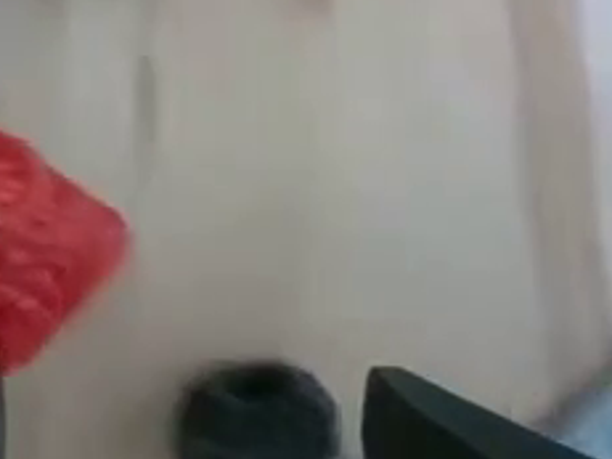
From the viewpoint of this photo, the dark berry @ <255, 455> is 12 cm away.
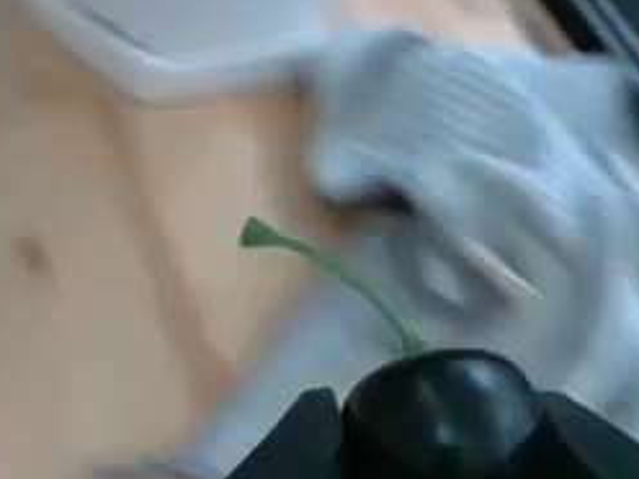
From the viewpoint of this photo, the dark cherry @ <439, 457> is 9 cm away.
